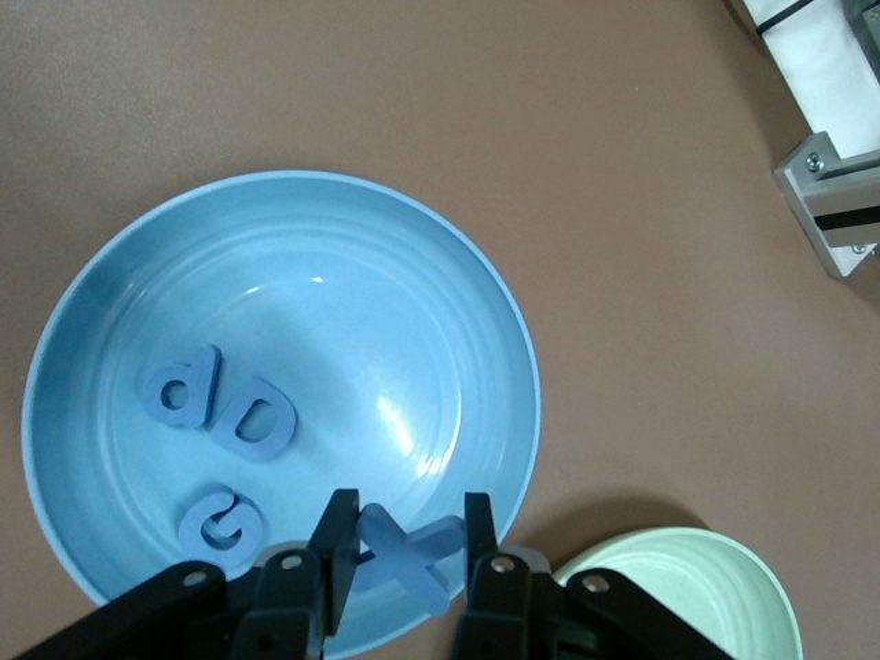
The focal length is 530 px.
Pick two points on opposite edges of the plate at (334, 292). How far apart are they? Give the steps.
Physical span: about 19.2 cm
Opposite edges: (24, 414), (525, 328)
Span in pixels = sqrt((525 - 24)^2 + (414 - 328)^2) = 508 px
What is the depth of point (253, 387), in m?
0.22
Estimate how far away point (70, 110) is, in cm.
20.4
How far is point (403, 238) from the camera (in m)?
0.23
